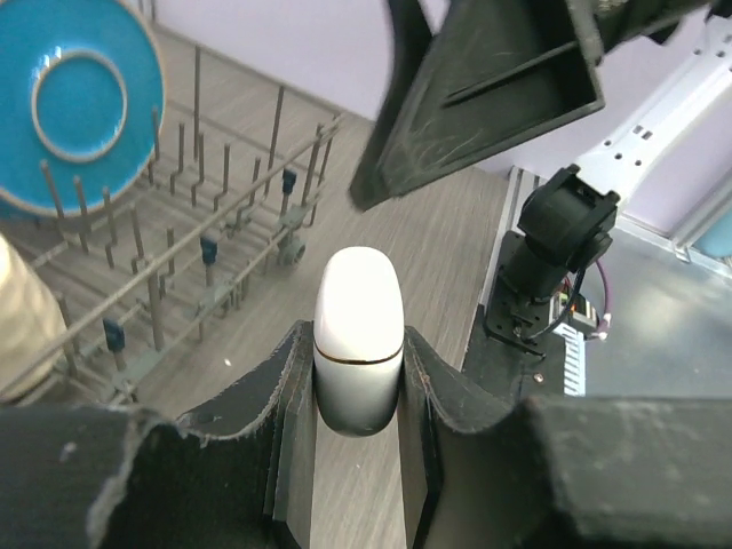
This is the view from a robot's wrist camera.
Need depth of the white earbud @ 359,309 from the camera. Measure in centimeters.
10.8 cm
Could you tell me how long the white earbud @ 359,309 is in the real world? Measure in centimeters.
5.1 cm
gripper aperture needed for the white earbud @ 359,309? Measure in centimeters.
2.1 cm
